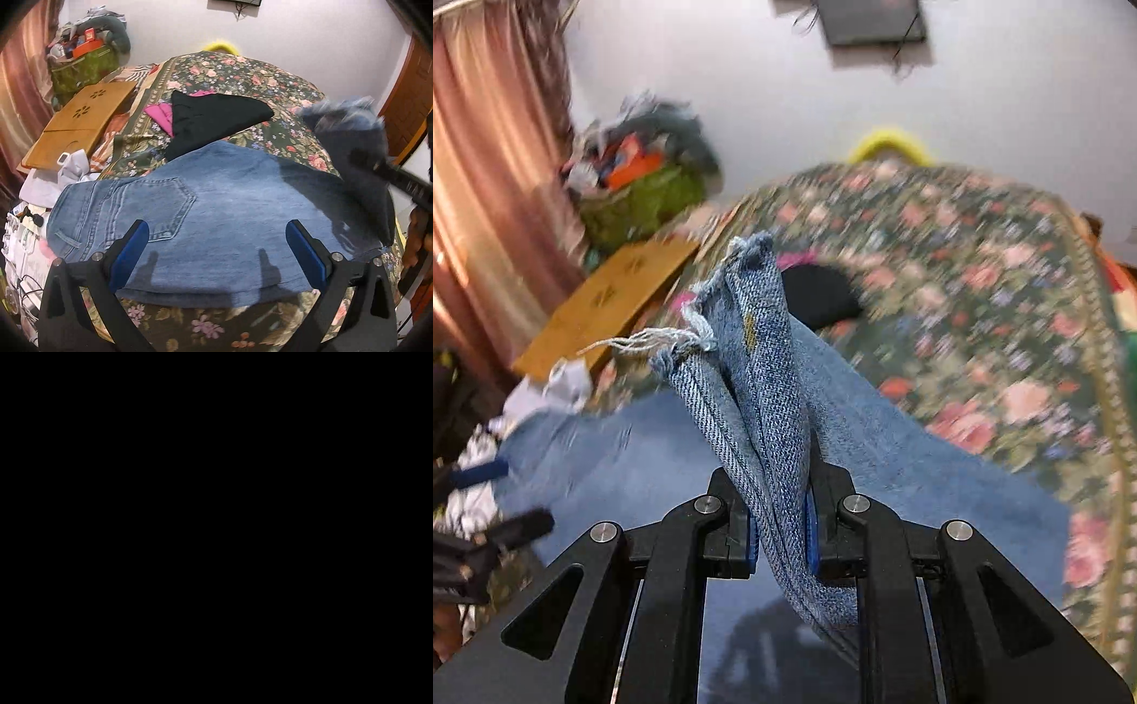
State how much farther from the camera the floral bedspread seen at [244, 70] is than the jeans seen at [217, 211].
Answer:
The range offset of the floral bedspread seen at [244, 70] beyond the jeans seen at [217, 211] is 428 mm.
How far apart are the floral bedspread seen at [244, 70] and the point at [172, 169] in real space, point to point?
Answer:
The 3D distance between the floral bedspread seen at [244, 70] and the point at [172, 169] comes to 603 mm.
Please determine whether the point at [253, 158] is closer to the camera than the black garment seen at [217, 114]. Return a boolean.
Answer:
true
